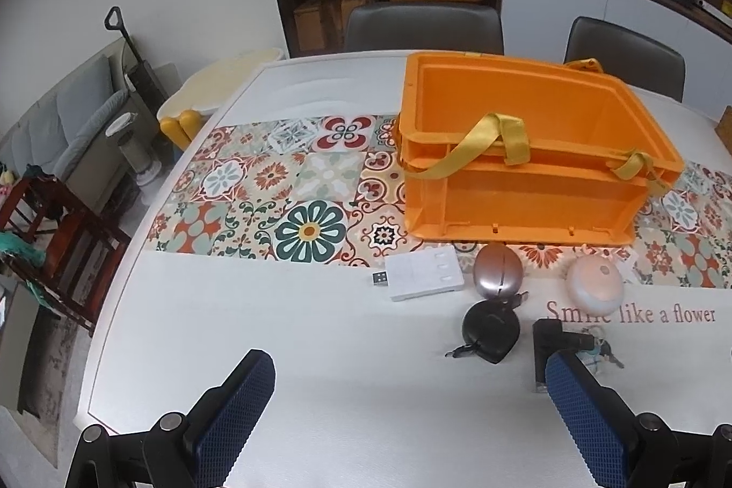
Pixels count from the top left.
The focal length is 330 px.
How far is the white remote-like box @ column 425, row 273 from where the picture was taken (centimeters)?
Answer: approx. 33.6cm
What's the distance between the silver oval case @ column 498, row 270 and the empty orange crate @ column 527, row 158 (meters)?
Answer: approx. 0.117m
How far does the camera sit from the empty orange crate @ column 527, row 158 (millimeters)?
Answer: approx. 252mm
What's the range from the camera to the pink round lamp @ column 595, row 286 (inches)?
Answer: approx. 11.9in
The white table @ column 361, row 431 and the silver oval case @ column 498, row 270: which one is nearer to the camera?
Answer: the white table
